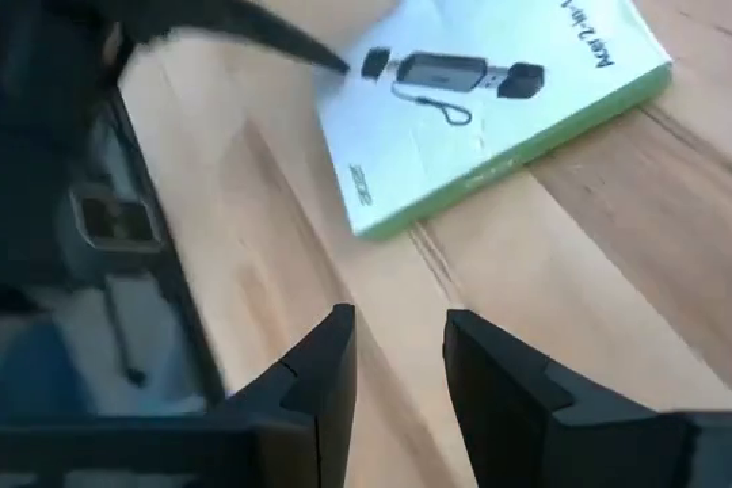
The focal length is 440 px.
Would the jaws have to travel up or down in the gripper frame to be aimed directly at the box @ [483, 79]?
up

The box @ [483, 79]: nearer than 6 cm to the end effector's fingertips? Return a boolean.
false

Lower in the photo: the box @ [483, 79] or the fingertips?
the fingertips

